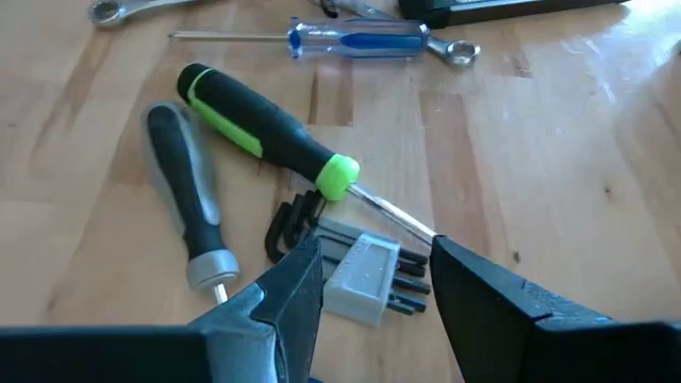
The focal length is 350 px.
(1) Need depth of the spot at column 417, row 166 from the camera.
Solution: 7.9 inches
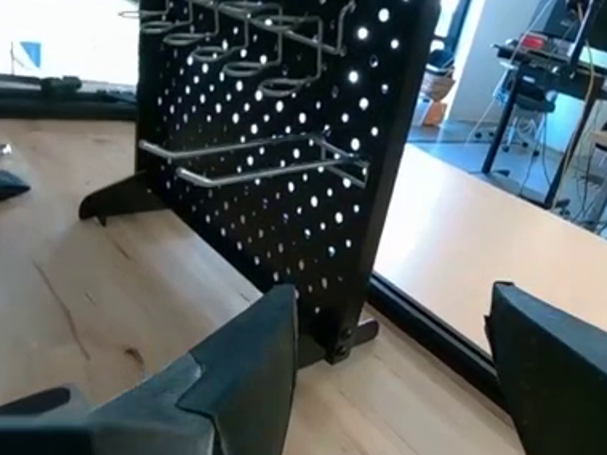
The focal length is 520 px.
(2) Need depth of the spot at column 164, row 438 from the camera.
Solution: 1.9 inches
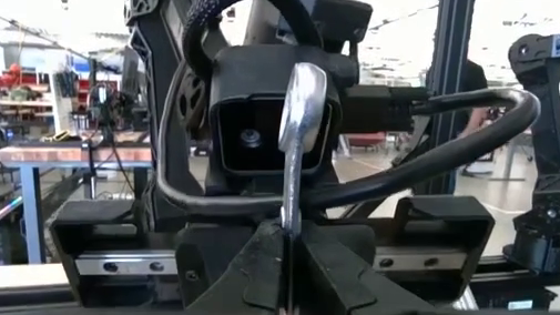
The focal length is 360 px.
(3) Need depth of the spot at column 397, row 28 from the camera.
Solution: 173.2 inches
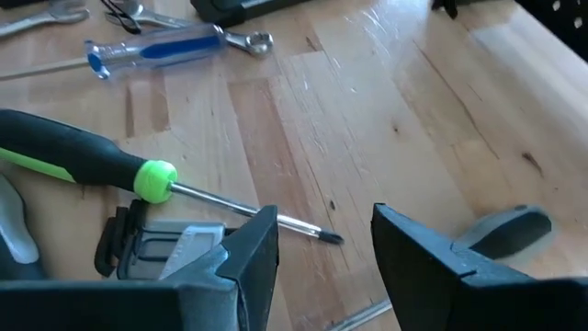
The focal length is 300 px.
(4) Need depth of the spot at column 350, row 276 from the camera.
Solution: 6.4 inches
